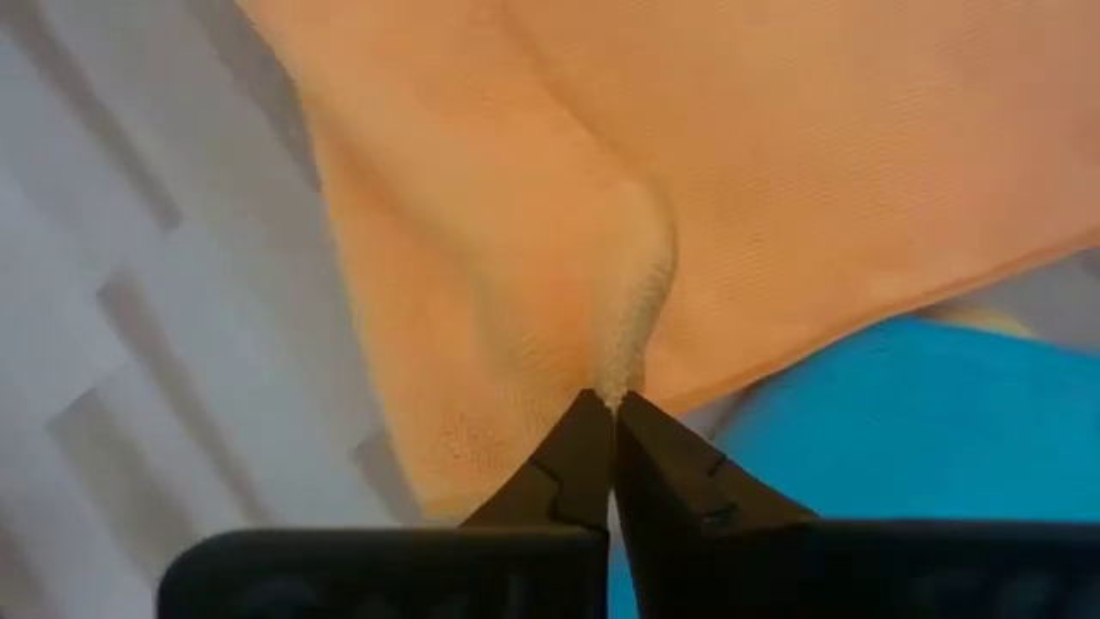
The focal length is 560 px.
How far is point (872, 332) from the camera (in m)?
0.17
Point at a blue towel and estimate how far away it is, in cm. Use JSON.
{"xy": [930, 422], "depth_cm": 16.1}
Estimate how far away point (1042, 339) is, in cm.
16.6
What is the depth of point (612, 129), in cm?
17.0
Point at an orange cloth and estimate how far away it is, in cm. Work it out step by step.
Pixel: (815, 155)
Opposite edges: (341, 257), (1057, 257)
Span in the image = 1057 - 341 = 716 px
True span ≈ 21.1 cm
Depth = focal length * true span / span in the image = 560 * 21.1 / 716 = 16.5 cm
